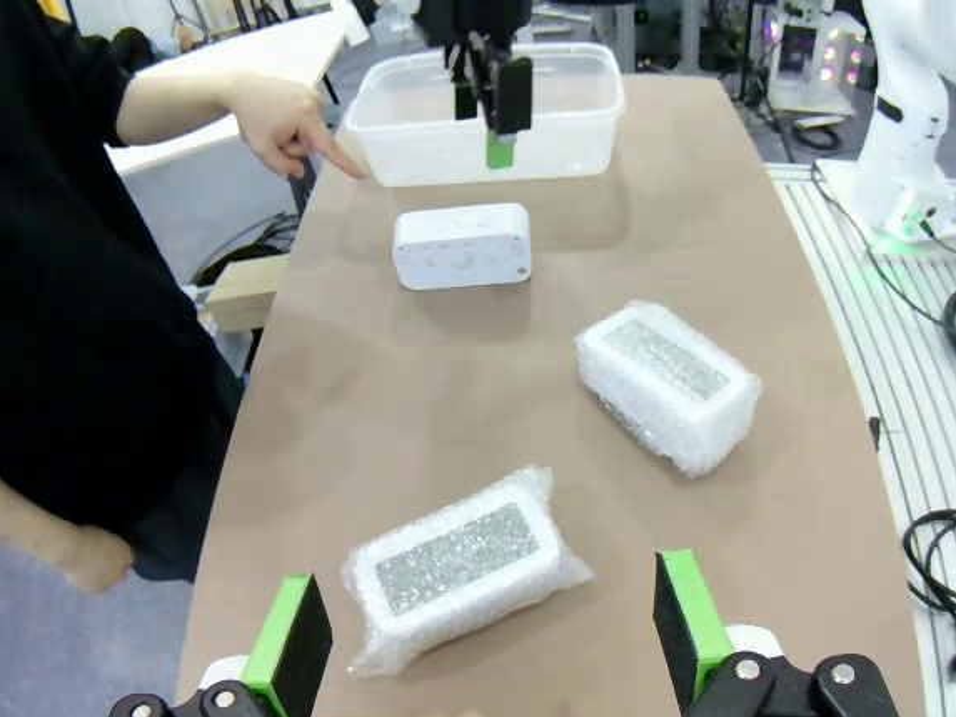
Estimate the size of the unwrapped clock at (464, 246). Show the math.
True size ≈ 13.5 cm
Opposite edges: (392, 253), (530, 241)
Apparent size = √((530 - 392)² + (253 - 241)²) = 139 px
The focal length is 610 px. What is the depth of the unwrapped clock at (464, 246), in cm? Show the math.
Depth = focal length · true size / apparent size = 610 · 13.5 / 139 = 59.2 cm
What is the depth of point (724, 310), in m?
0.564
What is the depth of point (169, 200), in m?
2.476
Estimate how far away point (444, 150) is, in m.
0.666
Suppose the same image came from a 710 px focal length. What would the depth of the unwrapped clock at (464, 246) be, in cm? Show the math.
Depth = focal length · true size / apparent size = 710 · 13.5 / 139 = 69.0 cm
